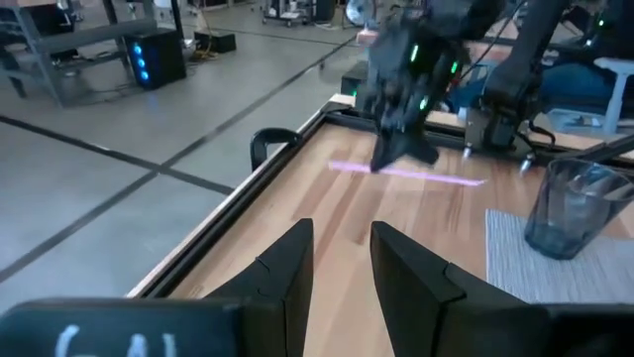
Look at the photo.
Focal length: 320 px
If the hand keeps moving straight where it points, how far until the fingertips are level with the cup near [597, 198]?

23.4 cm in the pointing direction.

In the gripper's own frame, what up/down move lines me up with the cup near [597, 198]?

Go 8.5 cm down.

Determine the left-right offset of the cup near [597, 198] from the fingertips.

About 30.3 cm to the right, I think.

